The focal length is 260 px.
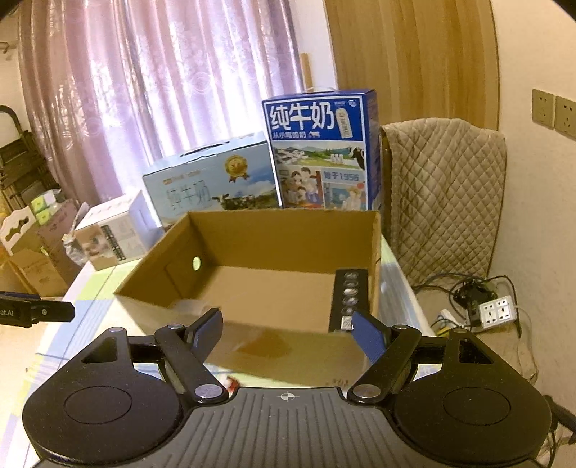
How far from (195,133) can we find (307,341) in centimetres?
141.5

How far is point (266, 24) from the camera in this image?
0.968 metres

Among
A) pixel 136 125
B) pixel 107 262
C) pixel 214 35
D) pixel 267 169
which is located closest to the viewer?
pixel 267 169

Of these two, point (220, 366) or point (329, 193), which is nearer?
point (220, 366)

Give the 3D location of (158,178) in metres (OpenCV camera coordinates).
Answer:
(-0.267, -0.148, 0.500)

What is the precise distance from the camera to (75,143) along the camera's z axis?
4.069ft

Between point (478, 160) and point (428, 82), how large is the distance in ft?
0.820

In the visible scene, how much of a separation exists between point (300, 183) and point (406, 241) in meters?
0.324

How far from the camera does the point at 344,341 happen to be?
0.221 meters

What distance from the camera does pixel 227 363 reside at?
0.327m

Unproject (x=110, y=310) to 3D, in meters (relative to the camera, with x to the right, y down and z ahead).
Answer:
(-0.376, 0.129, 0.473)

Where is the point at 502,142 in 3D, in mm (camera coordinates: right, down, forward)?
(616, -307, 543)

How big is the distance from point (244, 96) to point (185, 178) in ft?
3.197

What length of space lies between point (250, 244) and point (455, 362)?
0.427m

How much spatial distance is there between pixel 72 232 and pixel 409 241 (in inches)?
54.01

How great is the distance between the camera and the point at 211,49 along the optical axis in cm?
106.8

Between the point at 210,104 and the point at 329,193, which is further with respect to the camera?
the point at 210,104

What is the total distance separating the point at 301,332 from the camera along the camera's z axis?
22.8 cm

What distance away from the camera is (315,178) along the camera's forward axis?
0.562m

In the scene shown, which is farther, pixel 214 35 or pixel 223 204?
pixel 214 35

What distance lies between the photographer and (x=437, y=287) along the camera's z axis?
2.541 feet

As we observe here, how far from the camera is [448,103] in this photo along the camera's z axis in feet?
1.751

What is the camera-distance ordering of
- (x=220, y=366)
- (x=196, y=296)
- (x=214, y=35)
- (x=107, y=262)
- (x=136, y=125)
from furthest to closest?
(x=136, y=125) → (x=214, y=35) → (x=107, y=262) → (x=196, y=296) → (x=220, y=366)
